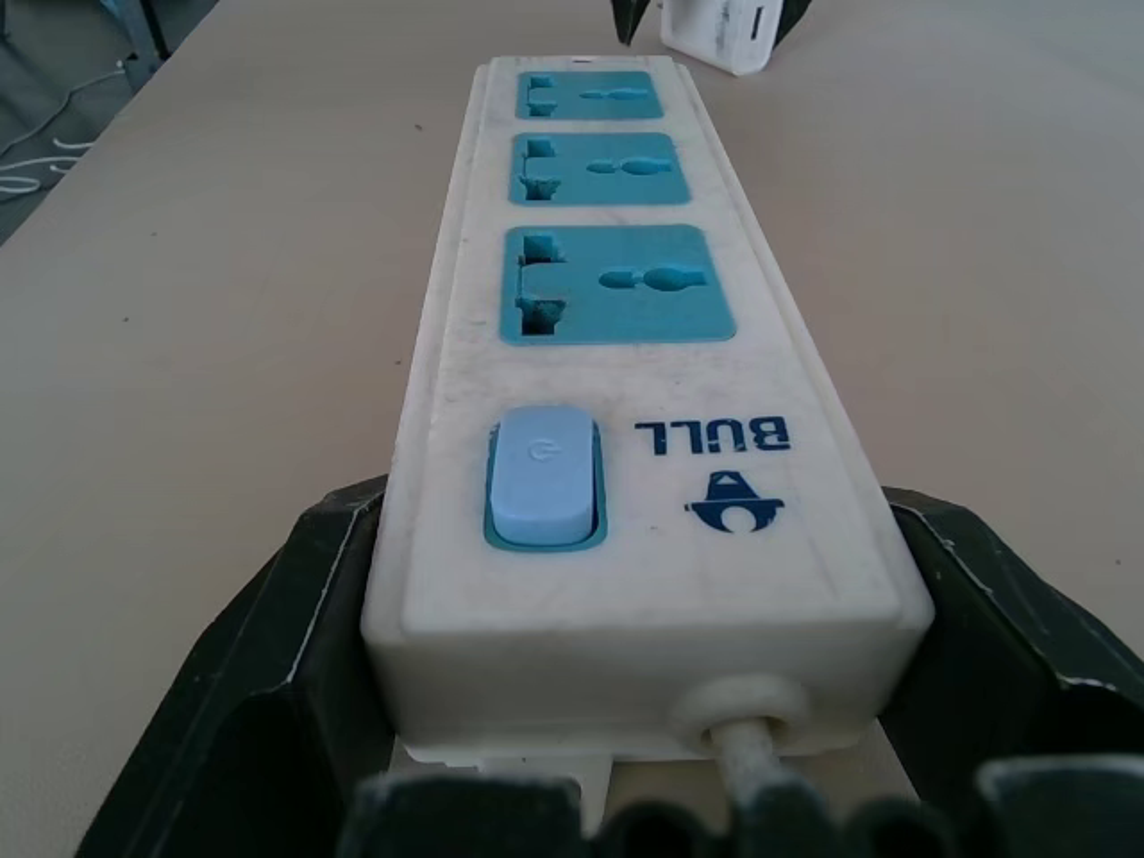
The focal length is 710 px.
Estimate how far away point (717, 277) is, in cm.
10.6
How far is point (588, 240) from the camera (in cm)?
11.5
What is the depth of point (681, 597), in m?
0.066
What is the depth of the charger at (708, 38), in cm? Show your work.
Actual span ≈ 4.6 cm
Edge pixels: (662, 38), (776, 38)
Span in the image = 776 − 662 = 114 px
Distance from the camera = focal length × actual span ÷ span in the image = 710 × 4.6 ÷ 114 = 28.6 cm
